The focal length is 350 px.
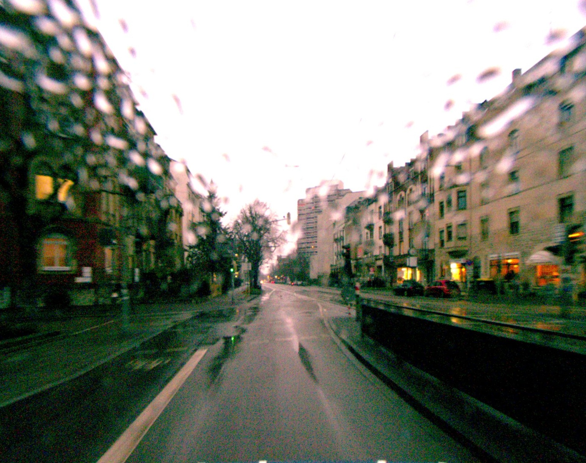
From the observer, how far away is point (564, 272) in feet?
88.2

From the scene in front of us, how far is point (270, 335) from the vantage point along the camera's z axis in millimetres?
10612

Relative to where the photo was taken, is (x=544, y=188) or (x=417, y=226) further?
(x=417, y=226)

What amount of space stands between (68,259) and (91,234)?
2.02 metres

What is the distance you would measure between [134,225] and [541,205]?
3209 cm

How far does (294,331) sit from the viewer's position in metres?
11.0

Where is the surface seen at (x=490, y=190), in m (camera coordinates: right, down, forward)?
(18.33, -3.54, 35.75)

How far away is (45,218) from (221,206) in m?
22.1

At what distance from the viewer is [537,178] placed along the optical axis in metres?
30.4

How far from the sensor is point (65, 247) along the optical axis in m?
20.1

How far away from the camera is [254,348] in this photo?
8537 mm

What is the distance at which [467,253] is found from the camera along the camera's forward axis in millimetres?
38406

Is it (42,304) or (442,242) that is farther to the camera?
(442,242)

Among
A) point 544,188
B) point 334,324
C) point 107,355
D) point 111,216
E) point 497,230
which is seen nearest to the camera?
point 107,355

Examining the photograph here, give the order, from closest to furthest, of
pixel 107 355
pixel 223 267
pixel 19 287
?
pixel 107 355, pixel 19 287, pixel 223 267

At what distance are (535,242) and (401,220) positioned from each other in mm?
26585

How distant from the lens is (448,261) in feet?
136

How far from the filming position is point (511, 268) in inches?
1414

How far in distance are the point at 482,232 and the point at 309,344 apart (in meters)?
33.0

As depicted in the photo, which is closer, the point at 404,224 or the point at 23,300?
the point at 23,300

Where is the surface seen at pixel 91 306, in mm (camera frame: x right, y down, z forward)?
(-12163, 4494, 19846)

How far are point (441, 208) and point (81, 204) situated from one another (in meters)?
38.6

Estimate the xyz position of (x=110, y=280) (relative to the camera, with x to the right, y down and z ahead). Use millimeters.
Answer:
(-12115, 3230, 22158)
